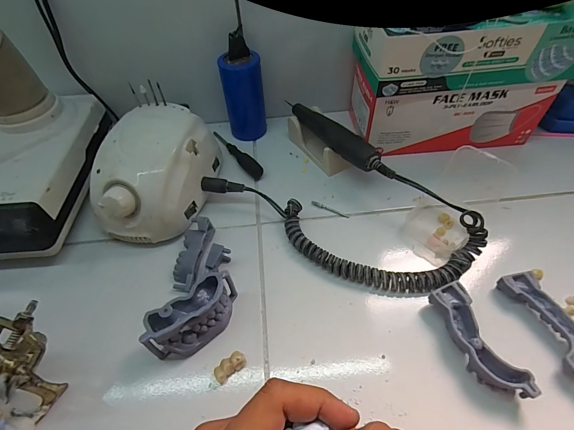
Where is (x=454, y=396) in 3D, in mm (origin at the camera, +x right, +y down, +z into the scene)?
(122, 133, 238)

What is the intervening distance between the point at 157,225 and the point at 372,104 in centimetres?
25.7

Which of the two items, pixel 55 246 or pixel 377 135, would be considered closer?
pixel 55 246

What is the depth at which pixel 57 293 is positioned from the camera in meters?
0.304

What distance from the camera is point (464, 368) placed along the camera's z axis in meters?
0.249

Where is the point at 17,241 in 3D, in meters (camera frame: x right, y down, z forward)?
(-0.244, 0.024, 0.286)

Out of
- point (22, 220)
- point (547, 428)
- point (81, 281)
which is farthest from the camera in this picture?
point (81, 281)

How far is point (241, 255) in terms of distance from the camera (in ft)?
1.058

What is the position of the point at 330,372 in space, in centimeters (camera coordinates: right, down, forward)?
(3.4, 12.3, 25.3)

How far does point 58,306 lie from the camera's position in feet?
0.968

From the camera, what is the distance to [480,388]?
241mm

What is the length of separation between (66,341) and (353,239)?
27.7 centimetres

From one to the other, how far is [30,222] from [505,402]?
0.409 meters

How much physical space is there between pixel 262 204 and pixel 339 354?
17.6 cm

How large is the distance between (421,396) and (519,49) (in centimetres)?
31.4

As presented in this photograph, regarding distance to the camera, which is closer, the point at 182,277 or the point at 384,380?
the point at 384,380

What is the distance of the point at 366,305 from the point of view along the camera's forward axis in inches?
11.28

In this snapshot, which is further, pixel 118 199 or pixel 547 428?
pixel 118 199

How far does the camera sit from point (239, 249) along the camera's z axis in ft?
1.075

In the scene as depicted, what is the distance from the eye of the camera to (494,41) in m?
0.294

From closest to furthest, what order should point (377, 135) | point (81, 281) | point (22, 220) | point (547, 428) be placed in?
point (547, 428) → point (22, 220) → point (81, 281) → point (377, 135)

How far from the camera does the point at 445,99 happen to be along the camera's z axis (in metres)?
0.342

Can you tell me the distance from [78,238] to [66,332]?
0.331 ft
